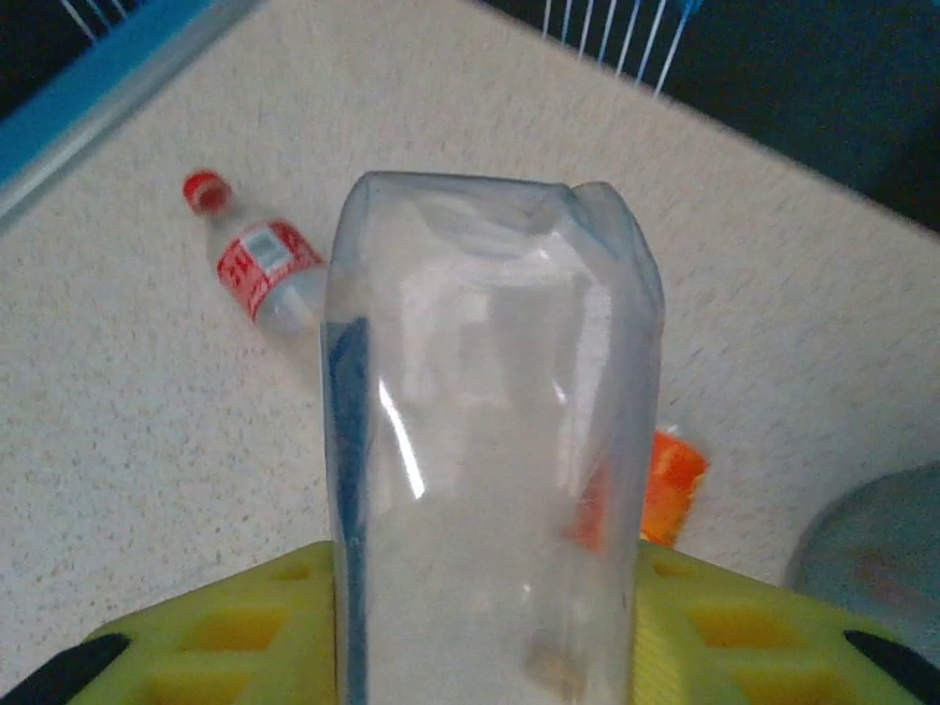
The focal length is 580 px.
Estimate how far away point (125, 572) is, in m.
0.356
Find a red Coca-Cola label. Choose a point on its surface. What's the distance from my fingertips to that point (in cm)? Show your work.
Where the fingertips would meet: pixel (480, 572), depth ≈ 9.3 cm
Red Coca-Cola label: pixel (272, 250), depth ≈ 35.9 cm
Forward = object depth - fingertip depth = 35.9 - 9.3 = 26.6 cm
Right of the fingertips ≈ -12.6 cm
Down from the fingertips ≈ -10.2 cm
Total distance = √(forward² + right² + down²) = √(26.6² + (-12.6)² + (-10.2)²) = 31.2 cm
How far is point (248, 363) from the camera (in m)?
0.401
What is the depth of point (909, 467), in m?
0.361
